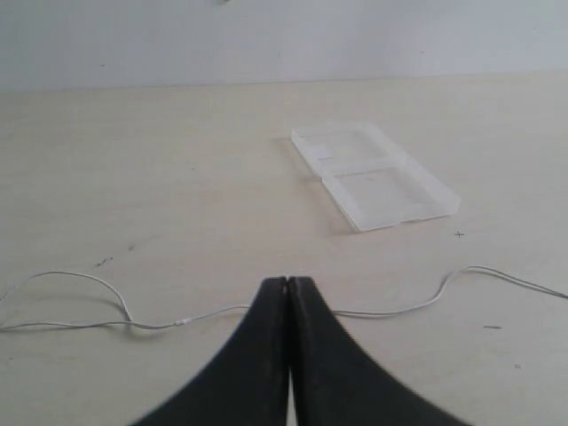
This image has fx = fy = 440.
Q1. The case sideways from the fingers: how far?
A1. Right 9.9 cm.

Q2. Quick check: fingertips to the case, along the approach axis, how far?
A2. 36.1 cm.

